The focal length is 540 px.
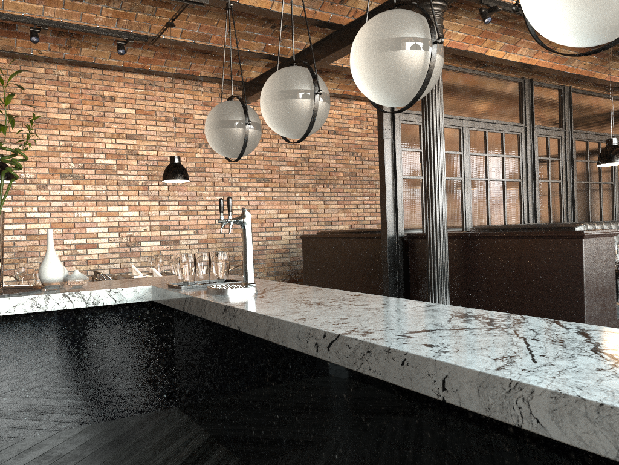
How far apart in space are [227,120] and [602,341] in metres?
2.21

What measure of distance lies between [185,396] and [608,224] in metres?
6.07

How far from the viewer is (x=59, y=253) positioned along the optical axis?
707 centimetres

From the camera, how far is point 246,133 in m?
3.04

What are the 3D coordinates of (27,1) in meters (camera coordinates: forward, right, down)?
(5.31, -2.80, -2.29)

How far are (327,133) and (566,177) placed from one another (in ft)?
12.8

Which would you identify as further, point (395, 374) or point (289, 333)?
point (289, 333)

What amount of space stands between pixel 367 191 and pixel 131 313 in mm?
6640

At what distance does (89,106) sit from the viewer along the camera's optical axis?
729 centimetres

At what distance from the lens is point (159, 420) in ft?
11.7

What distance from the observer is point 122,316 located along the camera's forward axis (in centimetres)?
364

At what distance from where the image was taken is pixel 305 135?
251 centimetres

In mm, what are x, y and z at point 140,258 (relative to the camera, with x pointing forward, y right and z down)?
(7622, -2402, 374)

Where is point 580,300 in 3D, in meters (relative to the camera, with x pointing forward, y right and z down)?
(4.07, 2.06, 0.51)

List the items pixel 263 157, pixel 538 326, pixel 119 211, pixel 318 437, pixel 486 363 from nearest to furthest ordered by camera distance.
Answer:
pixel 486 363
pixel 538 326
pixel 318 437
pixel 119 211
pixel 263 157

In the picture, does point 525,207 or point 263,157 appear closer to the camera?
point 525,207

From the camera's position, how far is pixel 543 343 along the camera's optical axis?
149 cm

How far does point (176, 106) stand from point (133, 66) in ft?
2.91

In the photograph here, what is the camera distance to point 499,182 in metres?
6.68

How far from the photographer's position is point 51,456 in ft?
9.99

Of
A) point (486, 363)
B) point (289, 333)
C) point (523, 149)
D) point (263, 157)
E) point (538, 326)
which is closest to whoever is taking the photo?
point (486, 363)

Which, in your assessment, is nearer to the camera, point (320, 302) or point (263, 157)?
point (320, 302)

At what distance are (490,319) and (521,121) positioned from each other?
18.8ft
